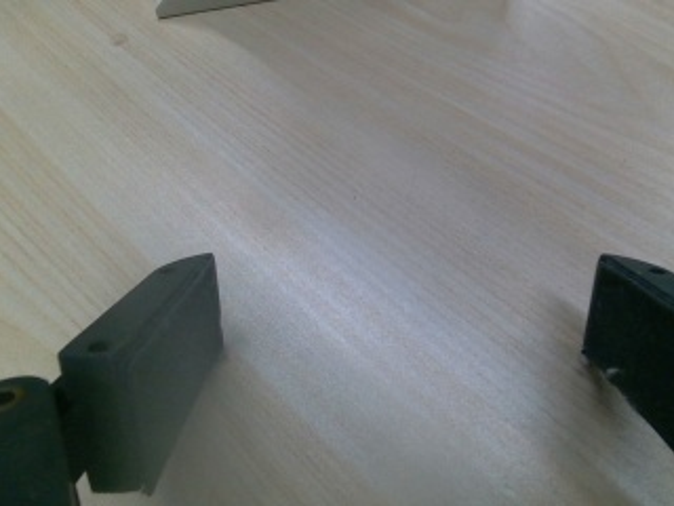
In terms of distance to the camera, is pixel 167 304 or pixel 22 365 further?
pixel 22 365

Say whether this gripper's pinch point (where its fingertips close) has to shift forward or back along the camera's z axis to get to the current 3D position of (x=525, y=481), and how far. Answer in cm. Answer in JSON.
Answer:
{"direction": "back", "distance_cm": 2.3}

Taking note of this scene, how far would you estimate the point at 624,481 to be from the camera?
0.287 ft

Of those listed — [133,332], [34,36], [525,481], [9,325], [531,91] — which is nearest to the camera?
[133,332]

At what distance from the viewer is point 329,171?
128 mm

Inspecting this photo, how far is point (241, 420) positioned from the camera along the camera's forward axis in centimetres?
9.7

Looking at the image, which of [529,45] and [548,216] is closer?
[548,216]

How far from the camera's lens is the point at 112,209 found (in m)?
0.125

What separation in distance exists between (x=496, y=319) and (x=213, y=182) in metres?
0.082

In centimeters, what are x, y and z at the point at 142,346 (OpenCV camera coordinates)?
(-2.7, 1.3, 6.5)

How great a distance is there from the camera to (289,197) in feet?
0.408

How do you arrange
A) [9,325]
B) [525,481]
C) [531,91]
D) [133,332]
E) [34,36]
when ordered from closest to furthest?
[133,332], [525,481], [9,325], [531,91], [34,36]

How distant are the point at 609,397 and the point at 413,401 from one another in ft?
0.138

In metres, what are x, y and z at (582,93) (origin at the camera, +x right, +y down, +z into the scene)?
(0.076, -0.050, 0.138)

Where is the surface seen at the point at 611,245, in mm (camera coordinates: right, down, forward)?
(70, -2, 113)

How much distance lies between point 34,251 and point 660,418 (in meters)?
0.140

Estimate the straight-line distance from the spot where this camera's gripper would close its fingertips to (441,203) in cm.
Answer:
2.5

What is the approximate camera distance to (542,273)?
0.110 metres

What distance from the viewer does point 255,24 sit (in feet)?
0.526

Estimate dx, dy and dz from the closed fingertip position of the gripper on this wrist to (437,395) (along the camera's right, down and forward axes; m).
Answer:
(0.007, 0.024, -0.014)

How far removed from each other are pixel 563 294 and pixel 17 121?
0.535 ft

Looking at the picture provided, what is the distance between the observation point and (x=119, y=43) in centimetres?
15.9

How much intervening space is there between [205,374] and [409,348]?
0.045m

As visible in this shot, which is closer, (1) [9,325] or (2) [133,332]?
(2) [133,332]

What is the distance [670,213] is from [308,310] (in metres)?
0.098

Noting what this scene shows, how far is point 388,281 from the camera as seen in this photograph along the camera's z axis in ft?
0.364

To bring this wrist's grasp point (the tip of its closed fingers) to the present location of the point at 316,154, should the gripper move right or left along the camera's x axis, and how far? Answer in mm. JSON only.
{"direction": "left", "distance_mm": 20}
